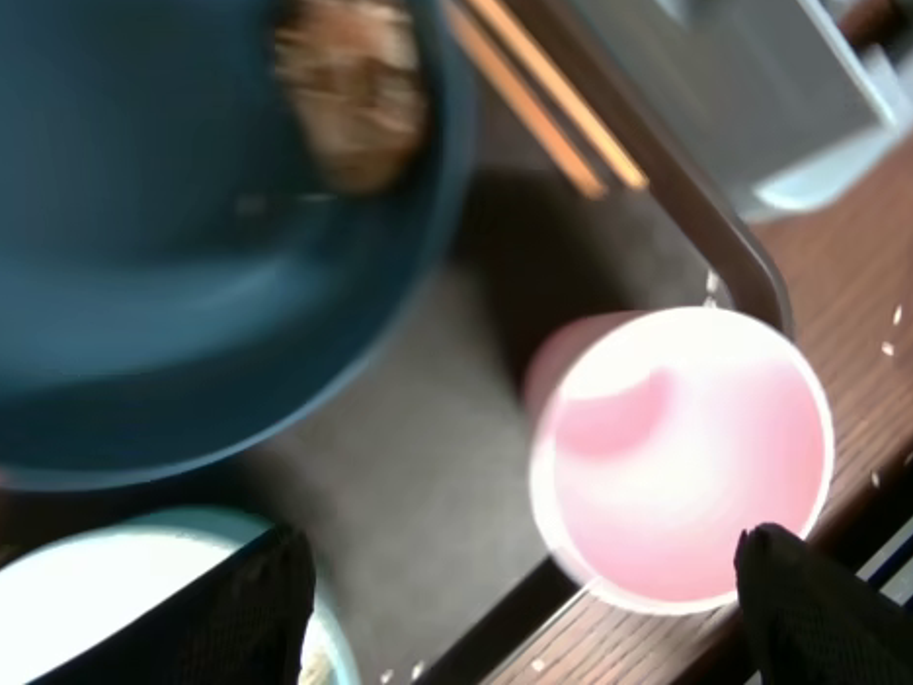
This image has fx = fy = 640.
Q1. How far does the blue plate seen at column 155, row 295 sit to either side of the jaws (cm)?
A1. 12.2 centimeters to the left

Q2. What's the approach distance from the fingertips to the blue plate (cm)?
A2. about 11.9 centimeters

